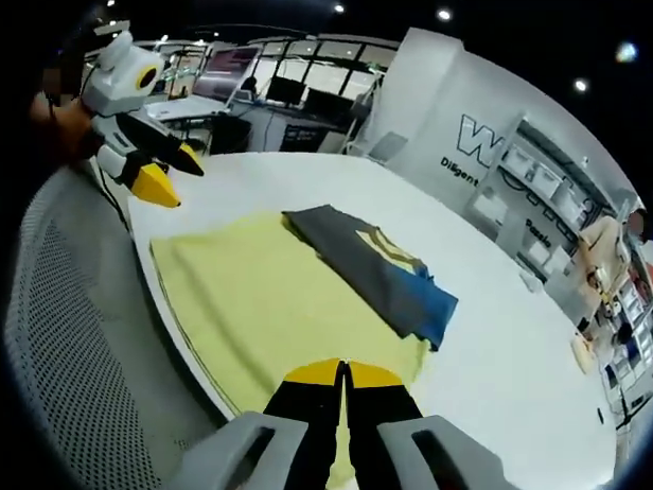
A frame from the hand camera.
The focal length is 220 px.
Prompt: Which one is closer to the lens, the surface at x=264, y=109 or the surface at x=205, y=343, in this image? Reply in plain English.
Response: Between the surface at x=264, y=109 and the surface at x=205, y=343, the one that comes first in depth is the surface at x=205, y=343.

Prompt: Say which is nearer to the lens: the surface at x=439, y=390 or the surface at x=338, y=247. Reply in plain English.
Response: Comparing the surface at x=439, y=390 with the surface at x=338, y=247, the nearer to the camera is the surface at x=439, y=390.

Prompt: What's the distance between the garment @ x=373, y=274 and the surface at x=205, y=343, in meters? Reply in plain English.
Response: Straight-line distance, the garment @ x=373, y=274 to the surface at x=205, y=343: 0.270 m.

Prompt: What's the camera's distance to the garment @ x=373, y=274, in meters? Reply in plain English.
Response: From the viewpoint of this photo, the garment @ x=373, y=274 is 0.359 m away.

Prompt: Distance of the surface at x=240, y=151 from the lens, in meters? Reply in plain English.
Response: From the viewpoint of this photo, the surface at x=240, y=151 is 2.349 m away.

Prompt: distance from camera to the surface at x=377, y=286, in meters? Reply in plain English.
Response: From the viewpoint of this photo, the surface at x=377, y=286 is 0.337 m away.

